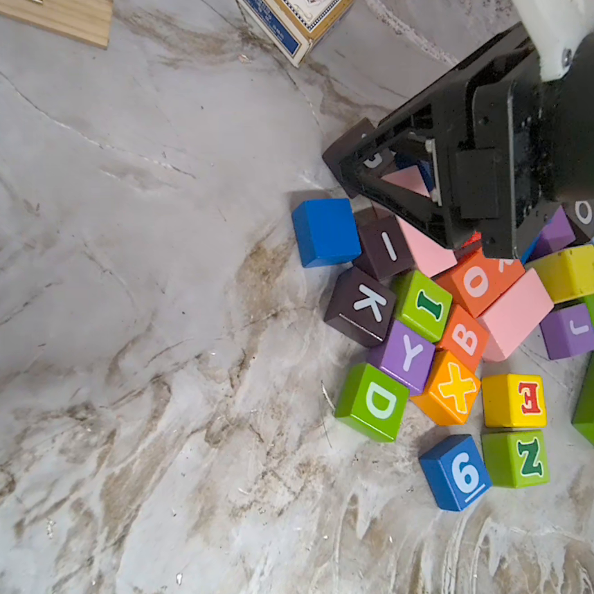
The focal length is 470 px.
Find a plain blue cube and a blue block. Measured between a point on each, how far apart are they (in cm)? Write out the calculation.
Plain blue cube: at (325, 221), depth ~ 24.0 cm
Blue block: at (450, 464), depth ~ 24.9 cm
Gap in the image plane ~ 13.6 cm
Depth gap = 24.9 - 24.0 = 0.9 cm
Distance = sqrt(gap in the image plane**2 + depth gap**2) = sqrt(13.6**2 + 0.9**2) = 13.6 cm
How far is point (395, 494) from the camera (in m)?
0.251
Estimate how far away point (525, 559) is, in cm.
27.8
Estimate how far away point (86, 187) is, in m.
0.213
